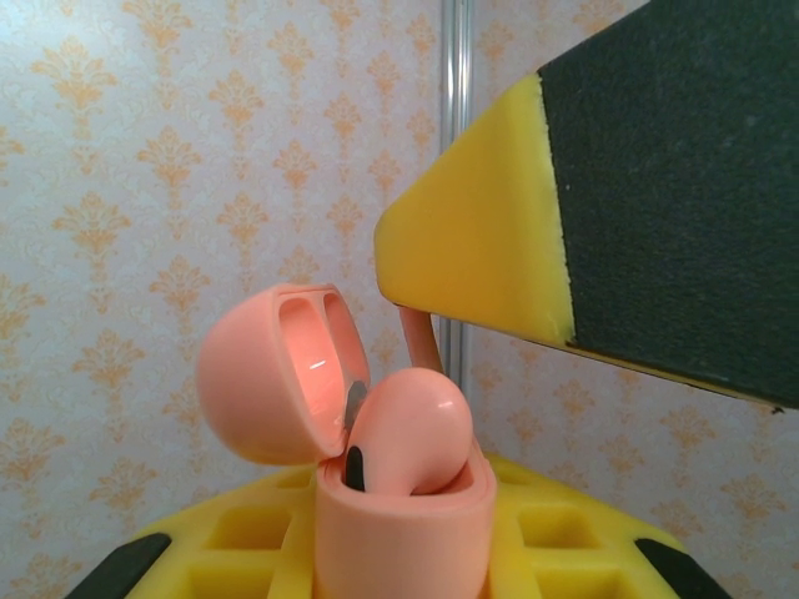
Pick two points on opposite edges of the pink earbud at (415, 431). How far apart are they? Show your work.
Real size ≈ 1.4 cm
Endpoints: (353, 427), (472, 436)
Size in the image = √((472 − 353)² + (436 − 427)²) = 119 px
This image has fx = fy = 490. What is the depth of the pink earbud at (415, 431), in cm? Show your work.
Depth = focal length × real size ÷ size in the image = 490 × 1.4 ÷ 119 = 5.8 cm
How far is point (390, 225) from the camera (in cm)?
8.6
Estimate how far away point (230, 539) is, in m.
0.066
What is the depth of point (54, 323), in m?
0.411
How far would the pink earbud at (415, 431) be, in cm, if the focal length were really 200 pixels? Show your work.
Depth = focal length × real size ÷ size in the image = 200 × 1.4 ÷ 119 = 2.4 cm
